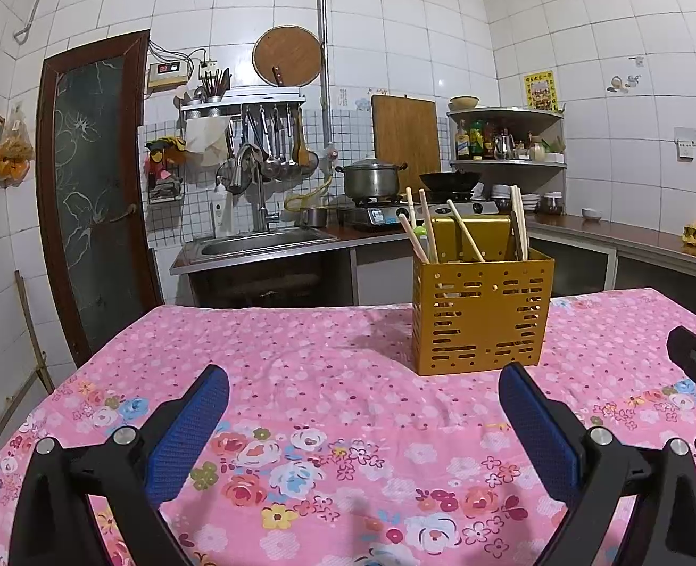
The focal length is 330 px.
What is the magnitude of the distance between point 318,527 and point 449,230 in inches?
13.10

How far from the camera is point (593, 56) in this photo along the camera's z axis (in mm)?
1144

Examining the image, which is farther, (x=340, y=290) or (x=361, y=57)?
(x=361, y=57)

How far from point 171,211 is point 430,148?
146.0 cm

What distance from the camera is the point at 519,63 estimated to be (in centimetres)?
165.2

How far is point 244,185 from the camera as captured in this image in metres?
1.441

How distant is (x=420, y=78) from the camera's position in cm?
167.3

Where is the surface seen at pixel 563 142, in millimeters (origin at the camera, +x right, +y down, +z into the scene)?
(1309, -851, 1553)

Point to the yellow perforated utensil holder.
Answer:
[483, 317]

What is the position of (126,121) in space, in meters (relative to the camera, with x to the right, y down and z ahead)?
(-1.075, -0.762, 1.168)

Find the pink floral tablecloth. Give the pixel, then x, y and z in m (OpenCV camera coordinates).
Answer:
[309, 416], at (-0.038, 0.127, 0.295)

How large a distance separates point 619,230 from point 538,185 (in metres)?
0.779

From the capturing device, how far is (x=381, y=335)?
1.453ft

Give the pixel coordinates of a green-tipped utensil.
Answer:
(419, 232)

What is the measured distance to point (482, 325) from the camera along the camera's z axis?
32.8 cm

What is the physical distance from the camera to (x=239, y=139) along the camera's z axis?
54.20 inches

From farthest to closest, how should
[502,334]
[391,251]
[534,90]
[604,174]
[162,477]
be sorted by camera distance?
[534,90] > [604,174] > [391,251] > [502,334] > [162,477]

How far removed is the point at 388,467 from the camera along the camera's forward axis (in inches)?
9.04

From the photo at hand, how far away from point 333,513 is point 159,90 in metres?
1.717

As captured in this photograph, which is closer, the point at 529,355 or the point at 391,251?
the point at 529,355
